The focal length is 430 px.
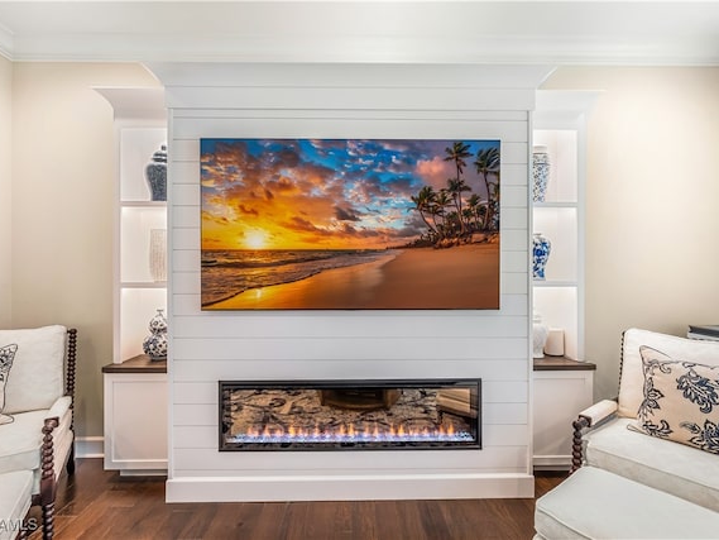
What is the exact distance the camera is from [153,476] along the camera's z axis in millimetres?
2746

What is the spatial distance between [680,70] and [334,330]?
10.0 feet

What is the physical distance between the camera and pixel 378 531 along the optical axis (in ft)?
7.21

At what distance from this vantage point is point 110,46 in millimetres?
2939

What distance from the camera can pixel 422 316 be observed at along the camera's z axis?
8.38 ft

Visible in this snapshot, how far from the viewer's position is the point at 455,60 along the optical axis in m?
3.01

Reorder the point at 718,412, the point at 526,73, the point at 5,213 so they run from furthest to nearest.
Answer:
1. the point at 5,213
2. the point at 526,73
3. the point at 718,412

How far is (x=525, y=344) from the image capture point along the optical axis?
2573mm

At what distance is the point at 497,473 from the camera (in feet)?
8.39

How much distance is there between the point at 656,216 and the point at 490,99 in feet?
5.12

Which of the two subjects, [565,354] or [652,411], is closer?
[652,411]

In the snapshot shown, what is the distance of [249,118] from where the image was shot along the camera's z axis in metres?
2.51

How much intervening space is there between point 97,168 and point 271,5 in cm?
163

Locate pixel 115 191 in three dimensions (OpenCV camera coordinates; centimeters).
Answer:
(-161, -52, 281)

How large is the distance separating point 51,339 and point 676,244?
4.22m

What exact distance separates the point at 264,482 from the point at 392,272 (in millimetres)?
1432

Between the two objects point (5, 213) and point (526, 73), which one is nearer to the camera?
point (526, 73)

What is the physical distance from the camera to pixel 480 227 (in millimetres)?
2527

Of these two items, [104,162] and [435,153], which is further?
[104,162]

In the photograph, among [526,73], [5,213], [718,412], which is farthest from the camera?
[5,213]

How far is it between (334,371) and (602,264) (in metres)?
2.06

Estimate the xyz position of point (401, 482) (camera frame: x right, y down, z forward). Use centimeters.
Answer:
(24, 125, 251)

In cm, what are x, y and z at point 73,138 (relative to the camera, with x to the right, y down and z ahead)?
(-201, -92, 297)
